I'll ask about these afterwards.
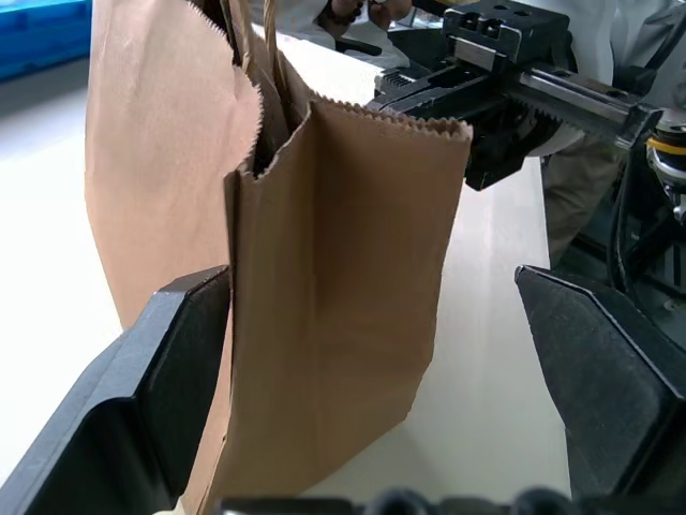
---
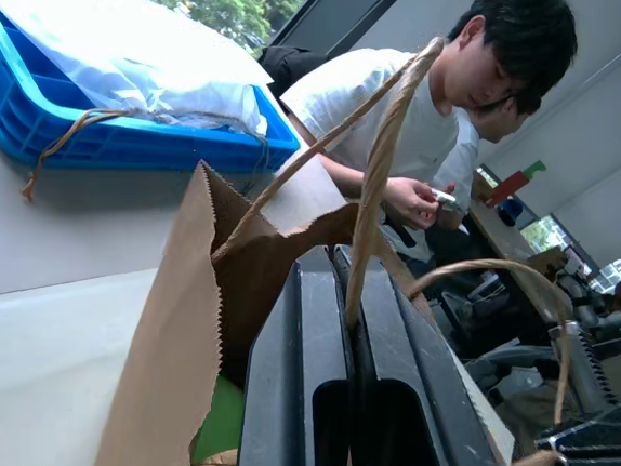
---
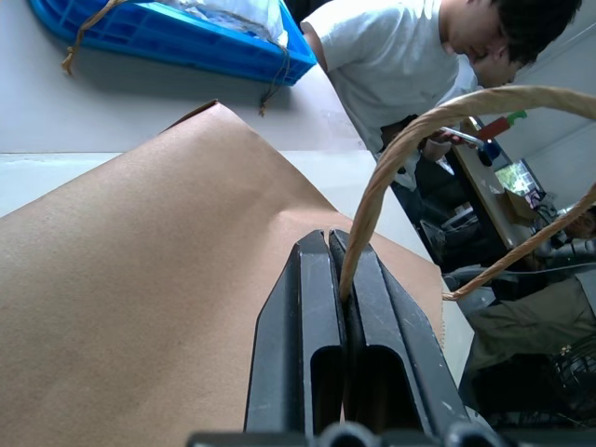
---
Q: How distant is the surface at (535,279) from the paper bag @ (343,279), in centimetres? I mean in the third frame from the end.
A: 4.8 cm
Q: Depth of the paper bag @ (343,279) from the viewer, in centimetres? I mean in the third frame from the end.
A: 11.7 cm
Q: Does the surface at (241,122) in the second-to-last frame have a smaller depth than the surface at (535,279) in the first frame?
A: no
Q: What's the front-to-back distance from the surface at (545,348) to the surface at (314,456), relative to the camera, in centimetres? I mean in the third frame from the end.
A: 5.9 cm
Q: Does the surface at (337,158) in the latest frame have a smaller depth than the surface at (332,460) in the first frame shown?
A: no
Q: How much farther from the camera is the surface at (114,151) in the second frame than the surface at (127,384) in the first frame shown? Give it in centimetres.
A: 28.4 cm
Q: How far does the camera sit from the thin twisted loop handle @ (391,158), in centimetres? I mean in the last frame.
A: 6.5 cm
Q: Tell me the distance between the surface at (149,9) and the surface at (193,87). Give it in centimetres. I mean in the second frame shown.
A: 10.8 cm
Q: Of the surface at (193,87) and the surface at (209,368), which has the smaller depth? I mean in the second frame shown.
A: the surface at (209,368)
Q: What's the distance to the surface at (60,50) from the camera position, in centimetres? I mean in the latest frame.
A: 26.9 cm
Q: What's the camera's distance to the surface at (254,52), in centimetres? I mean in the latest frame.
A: 41.2 cm
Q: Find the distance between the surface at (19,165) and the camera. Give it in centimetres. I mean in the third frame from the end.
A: 28.9 cm
